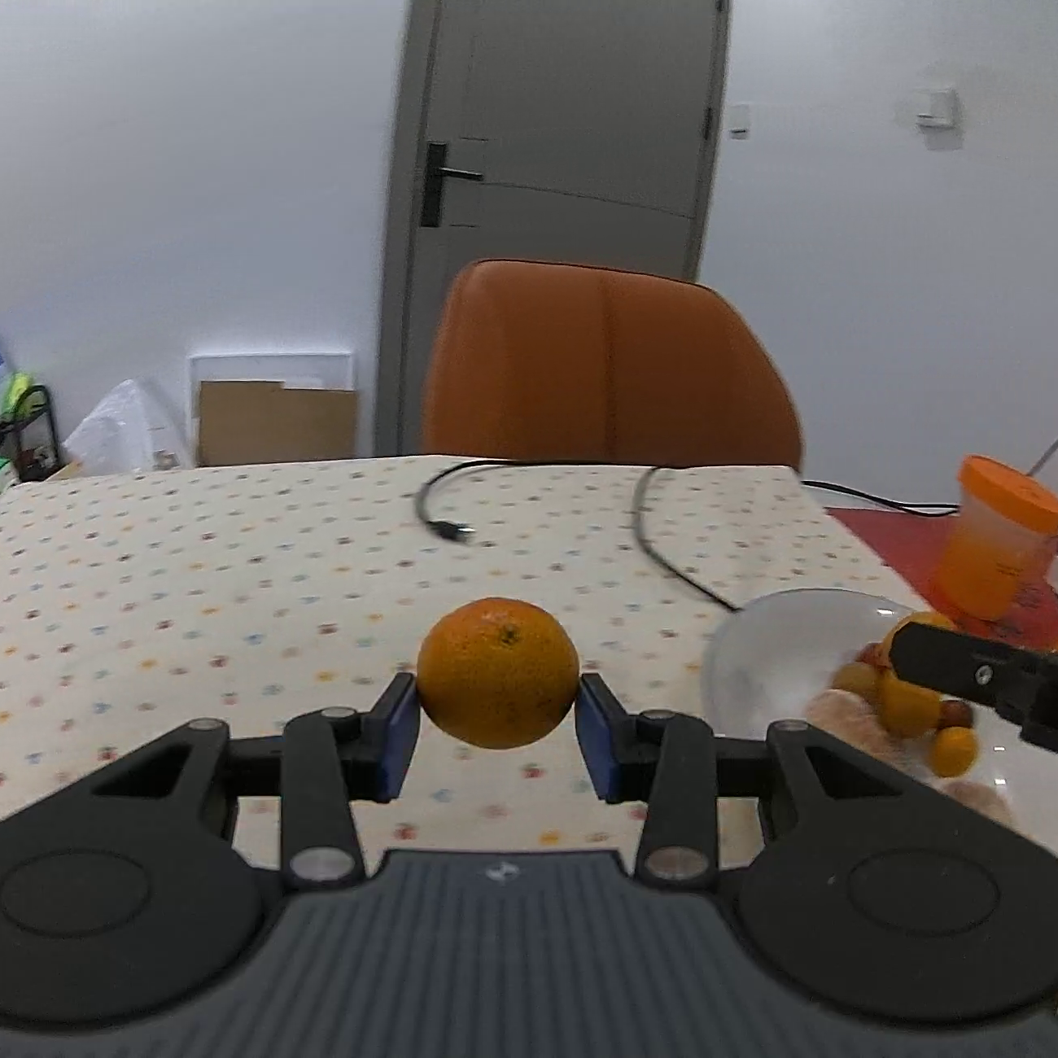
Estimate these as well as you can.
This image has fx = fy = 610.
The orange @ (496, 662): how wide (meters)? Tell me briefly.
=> That'd be about 0.039 metres.
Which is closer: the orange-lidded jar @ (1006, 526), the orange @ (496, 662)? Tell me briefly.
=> The orange is closer to the camera.
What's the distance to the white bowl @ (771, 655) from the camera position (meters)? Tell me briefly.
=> It's about 0.268 metres away.
